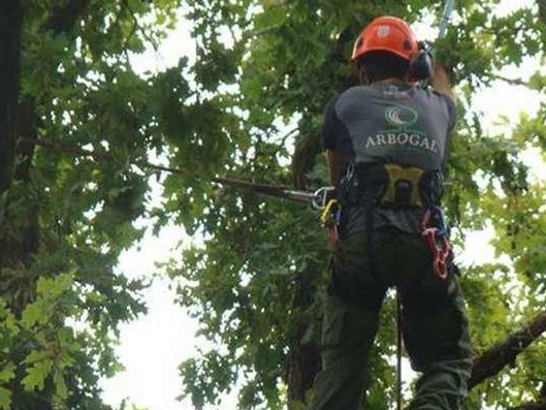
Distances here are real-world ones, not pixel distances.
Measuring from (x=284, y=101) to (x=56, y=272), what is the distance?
2369mm

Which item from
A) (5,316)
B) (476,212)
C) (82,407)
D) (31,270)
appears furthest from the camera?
(476,212)

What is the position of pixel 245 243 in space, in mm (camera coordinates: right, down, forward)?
(-205, 281, 22024)

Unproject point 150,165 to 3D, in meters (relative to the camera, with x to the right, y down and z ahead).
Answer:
(-0.79, -0.25, 19.29)

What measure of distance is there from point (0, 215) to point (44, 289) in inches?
73.0

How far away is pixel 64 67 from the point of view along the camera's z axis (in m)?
19.8

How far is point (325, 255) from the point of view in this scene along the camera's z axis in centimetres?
1989

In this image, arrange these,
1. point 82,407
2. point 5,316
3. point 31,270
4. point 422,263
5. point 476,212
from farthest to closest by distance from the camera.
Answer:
point 476,212 → point 82,407 → point 31,270 → point 5,316 → point 422,263

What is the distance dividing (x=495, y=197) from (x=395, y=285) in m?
20.5

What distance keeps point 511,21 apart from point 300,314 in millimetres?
2551

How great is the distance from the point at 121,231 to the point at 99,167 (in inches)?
164

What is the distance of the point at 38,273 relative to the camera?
1971cm

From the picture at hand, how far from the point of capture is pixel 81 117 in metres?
20.6

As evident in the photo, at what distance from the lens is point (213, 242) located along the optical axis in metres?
22.9

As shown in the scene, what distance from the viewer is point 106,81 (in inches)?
800

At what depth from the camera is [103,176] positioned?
66.1 ft

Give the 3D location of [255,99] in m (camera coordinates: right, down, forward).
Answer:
(-0.13, -0.78, 22.20)

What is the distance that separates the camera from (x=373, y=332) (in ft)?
41.8

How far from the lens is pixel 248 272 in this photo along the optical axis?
21054 millimetres

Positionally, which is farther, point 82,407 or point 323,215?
point 82,407

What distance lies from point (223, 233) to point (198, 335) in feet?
8.28

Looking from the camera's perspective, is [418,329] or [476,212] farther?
[476,212]

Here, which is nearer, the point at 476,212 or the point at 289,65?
the point at 289,65
